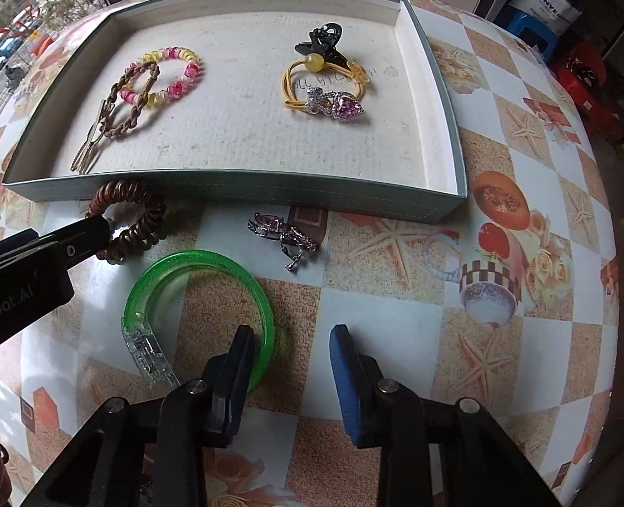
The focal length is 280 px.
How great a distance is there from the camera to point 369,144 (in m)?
0.150

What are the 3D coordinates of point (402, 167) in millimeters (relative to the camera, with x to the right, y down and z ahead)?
(52, -50, 149)

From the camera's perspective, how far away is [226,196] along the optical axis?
0.429 ft

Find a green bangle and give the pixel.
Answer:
[198, 272]

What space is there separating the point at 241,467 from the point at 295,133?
0.183 meters

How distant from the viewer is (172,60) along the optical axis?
0.161 m

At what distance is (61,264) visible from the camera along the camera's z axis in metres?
0.075

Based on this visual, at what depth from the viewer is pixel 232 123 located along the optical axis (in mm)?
147

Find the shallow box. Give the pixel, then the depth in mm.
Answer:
(252, 191), 123 mm

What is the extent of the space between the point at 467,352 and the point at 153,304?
0.556 feet

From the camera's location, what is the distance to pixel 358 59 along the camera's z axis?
6.64 inches

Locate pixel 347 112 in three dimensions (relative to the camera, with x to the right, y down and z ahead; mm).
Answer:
(21, -80, 144)

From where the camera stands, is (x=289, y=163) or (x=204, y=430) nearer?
(x=204, y=430)

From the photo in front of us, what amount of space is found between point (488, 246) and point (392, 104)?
0.107 metres

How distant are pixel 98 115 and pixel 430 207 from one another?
214 millimetres

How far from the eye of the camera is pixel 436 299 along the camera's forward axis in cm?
13.5

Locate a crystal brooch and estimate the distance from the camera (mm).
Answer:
(284,231), 126 mm

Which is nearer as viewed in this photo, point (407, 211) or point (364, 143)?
point (407, 211)

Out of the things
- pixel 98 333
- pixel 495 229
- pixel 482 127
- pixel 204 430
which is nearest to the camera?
pixel 204 430

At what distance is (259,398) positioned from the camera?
118 mm
